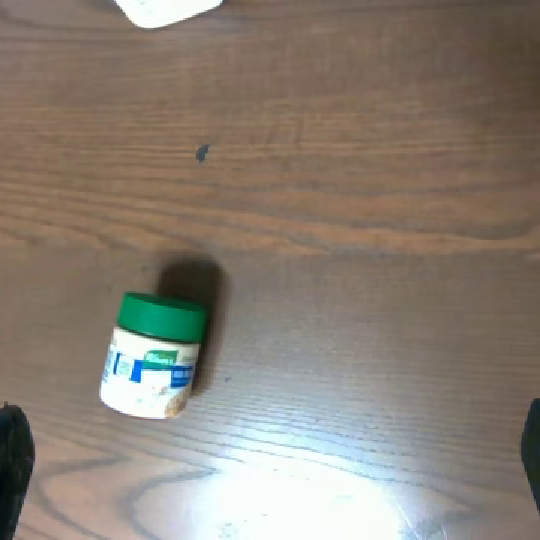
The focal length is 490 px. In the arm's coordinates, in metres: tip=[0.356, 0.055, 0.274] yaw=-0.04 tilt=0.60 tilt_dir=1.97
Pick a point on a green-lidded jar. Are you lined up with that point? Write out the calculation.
Green-lidded jar: at (161, 321)
Where the gripper would land if it went straight down: (374, 354)
Error right in the picture ≈ -0.145 m
Error up in the picture ≈ 0.022 m
Picture right, in the arm's axes = (cos(yaw), sin(yaw)) = (cos(-0.04), sin(-0.04)) = (0.999, -0.040)
Picture up, in the arm's axes = (-sin(yaw), cos(yaw)) = (0.040, 0.999)
Move = error right × picture right + error up × picture up = -0.145 × (0.999, -0.040) + 0.022 × (0.040, 0.999) = (-0.144, 0.028) m
Target = tip + move = (0.356, 0.055) + (-0.144, 0.028) = (0.212, 0.083) m
Distance to move = √((-0.144)² + 0.028²) = 0.147 m
Lined up (within 0.02 m)? 0.147 ≥ 0.02, so no
